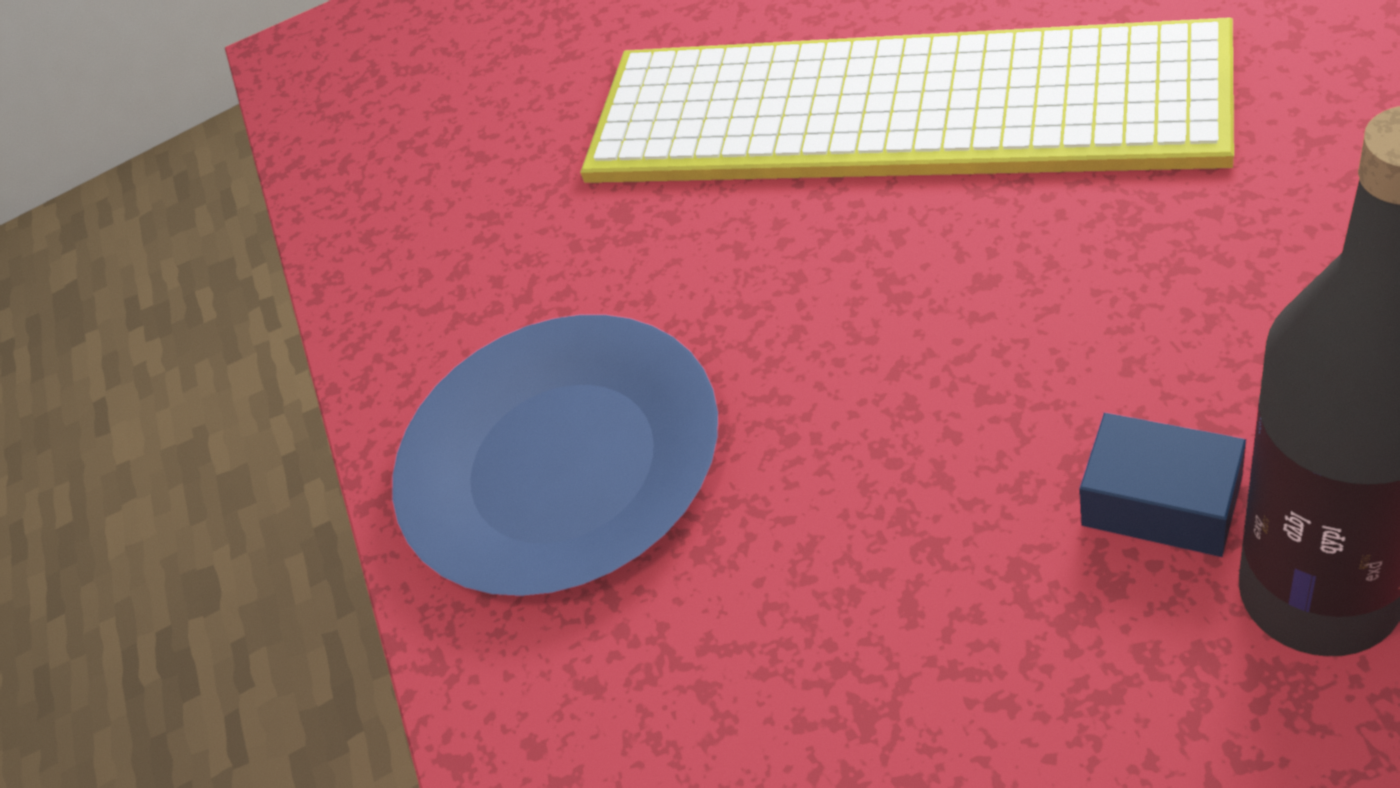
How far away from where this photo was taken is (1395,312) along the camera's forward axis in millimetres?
506

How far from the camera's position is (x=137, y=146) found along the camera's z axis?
2.716 m

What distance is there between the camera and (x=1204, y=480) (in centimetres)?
70.2

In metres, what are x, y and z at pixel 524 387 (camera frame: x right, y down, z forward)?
(-0.111, -0.004, 0.891)

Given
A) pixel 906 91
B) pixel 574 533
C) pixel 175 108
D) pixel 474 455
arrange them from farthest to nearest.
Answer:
pixel 175 108
pixel 906 91
pixel 474 455
pixel 574 533

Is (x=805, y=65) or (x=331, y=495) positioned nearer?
(x=805, y=65)

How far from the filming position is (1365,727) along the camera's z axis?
25.52 inches

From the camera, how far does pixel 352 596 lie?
195.6 cm

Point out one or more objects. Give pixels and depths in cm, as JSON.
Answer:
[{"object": "keyboard", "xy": [924, 105], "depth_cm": 94.7}, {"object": "plate", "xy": [555, 454], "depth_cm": 85.6}]

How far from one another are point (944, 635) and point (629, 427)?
23.7cm

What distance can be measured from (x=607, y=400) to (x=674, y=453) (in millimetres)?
69

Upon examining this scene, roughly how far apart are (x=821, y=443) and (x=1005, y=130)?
25.6 cm

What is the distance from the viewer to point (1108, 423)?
2.413 ft

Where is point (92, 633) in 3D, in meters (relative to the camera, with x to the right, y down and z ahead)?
(-0.877, 0.346, 2.027)

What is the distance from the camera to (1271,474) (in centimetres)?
59.4

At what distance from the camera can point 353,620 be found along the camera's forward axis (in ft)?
6.335

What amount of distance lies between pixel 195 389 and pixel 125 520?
9.89 inches

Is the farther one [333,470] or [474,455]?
[333,470]
